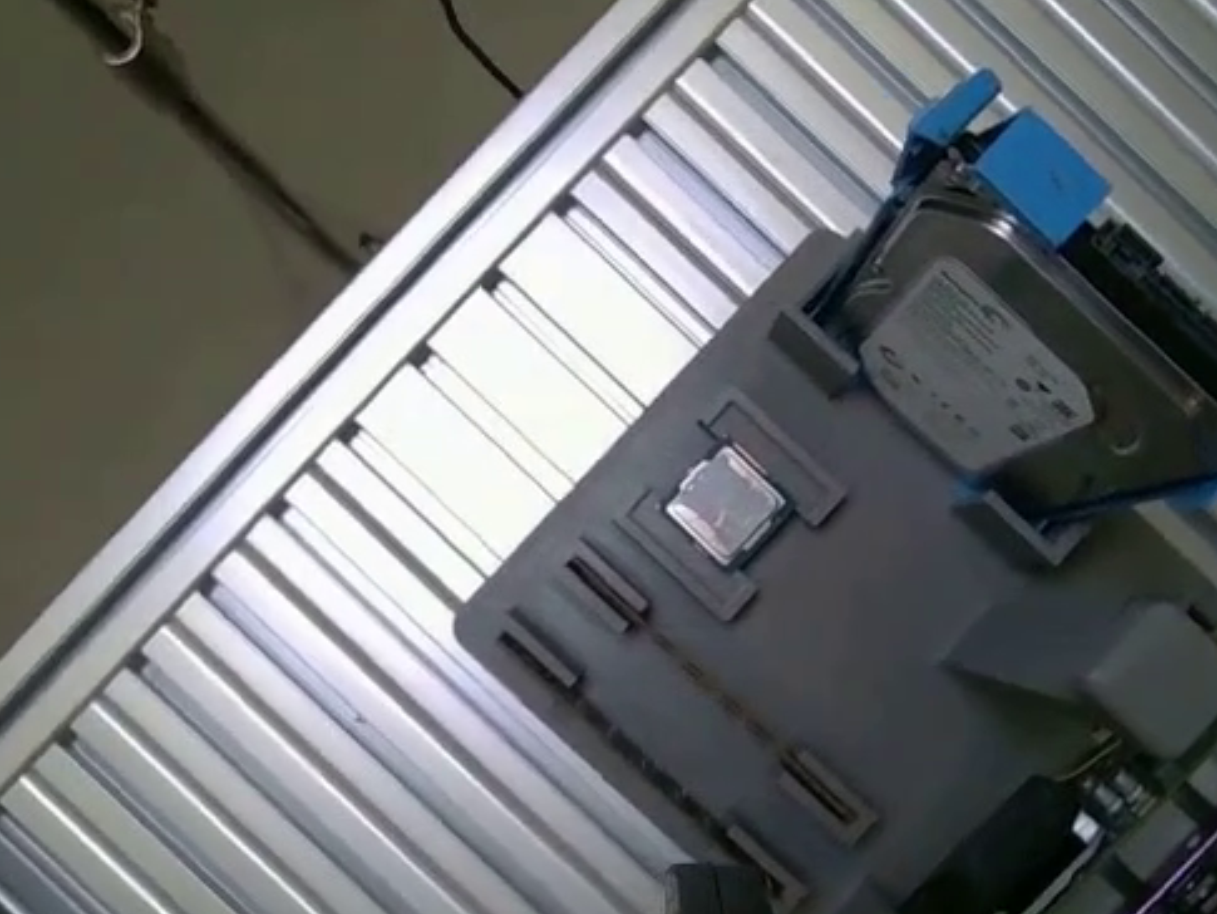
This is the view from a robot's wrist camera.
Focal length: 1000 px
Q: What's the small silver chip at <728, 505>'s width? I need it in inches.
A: 1.4 in
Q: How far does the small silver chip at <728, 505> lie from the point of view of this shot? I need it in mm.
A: 354 mm
